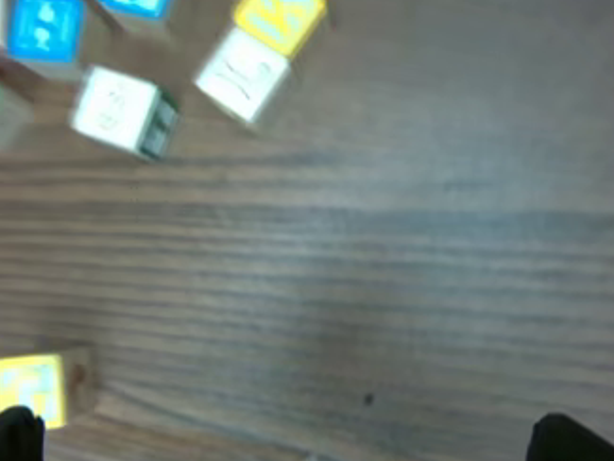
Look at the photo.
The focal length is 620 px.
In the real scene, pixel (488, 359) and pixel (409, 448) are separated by 5.1 centimeters, point to point.
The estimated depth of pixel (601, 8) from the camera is 27.1 centimeters.
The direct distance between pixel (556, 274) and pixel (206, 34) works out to 19.2 centimeters.
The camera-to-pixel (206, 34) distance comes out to 28.9 centimeters.
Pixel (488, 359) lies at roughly 26.4 centimeters from the camera.
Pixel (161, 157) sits 28.6 centimeters from the camera.
